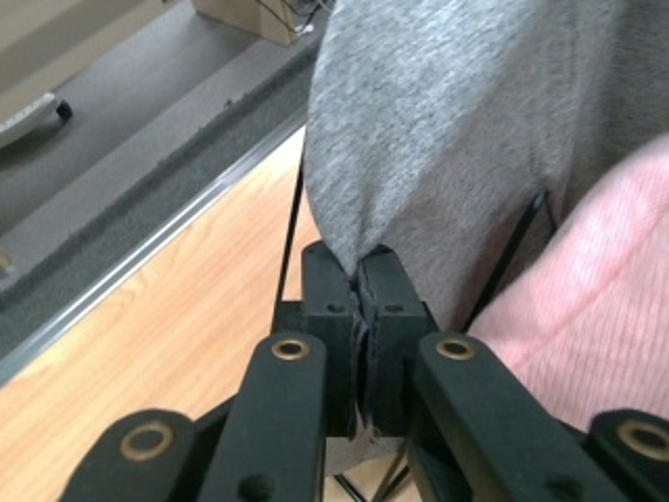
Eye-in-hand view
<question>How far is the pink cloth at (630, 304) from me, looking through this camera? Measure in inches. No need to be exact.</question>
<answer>4</answer>
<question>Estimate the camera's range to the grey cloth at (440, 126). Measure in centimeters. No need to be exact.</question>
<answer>9</answer>
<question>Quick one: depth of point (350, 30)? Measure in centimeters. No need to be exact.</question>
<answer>9</answer>
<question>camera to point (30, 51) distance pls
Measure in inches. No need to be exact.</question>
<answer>40</answer>
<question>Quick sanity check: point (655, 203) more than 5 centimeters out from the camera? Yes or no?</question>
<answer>Yes.</answer>
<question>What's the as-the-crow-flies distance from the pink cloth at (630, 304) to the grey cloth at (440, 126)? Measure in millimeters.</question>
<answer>60</answer>
